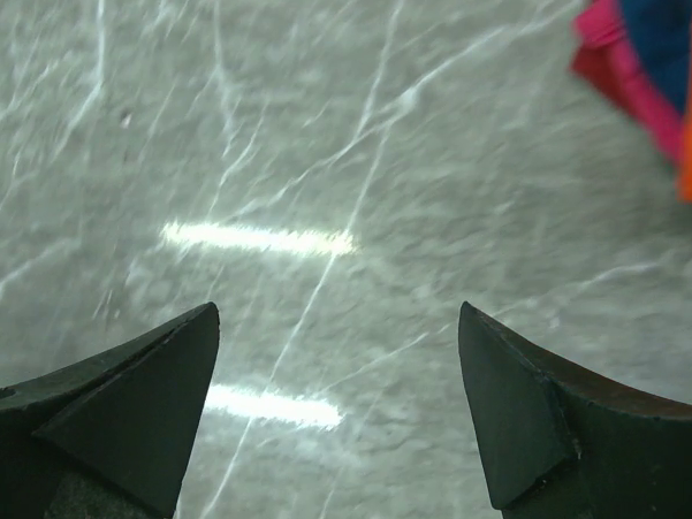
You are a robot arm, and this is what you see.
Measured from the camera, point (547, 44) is 30.8 centimetres away.
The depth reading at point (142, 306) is 36.1 centimetres.
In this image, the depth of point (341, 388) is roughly 32.2 centimetres.
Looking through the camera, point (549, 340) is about 29.5 centimetres away.
